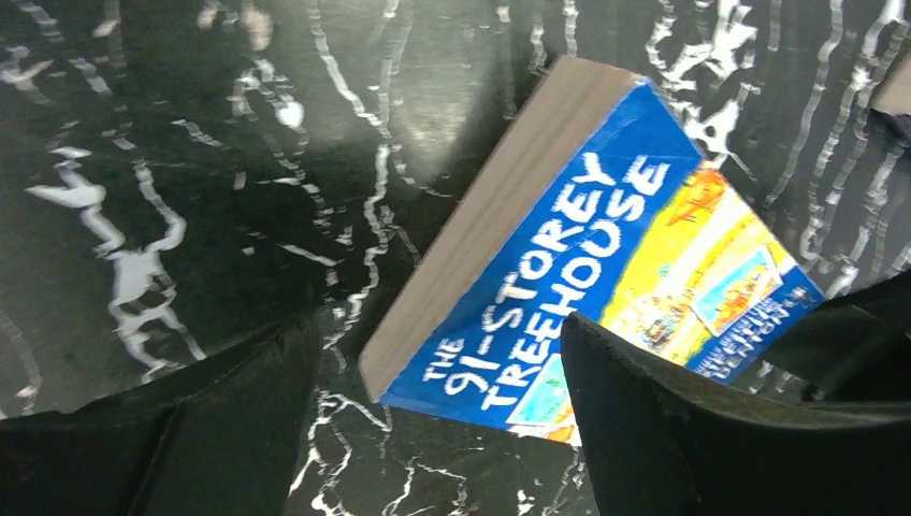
(1) which way to nudge the arm for the book at (602, 228), left or right
Use a full sentence.
Solution: To line up with the book at (602, 228), the gripper must shift right.
(2) how far do I still have to push forward to be even with the book at (602, 228)
(in inches) Use a full sentence.
Solution: Along the tool axis, the book at (602, 228) sits beyond the tool tip by 1.0 inches.
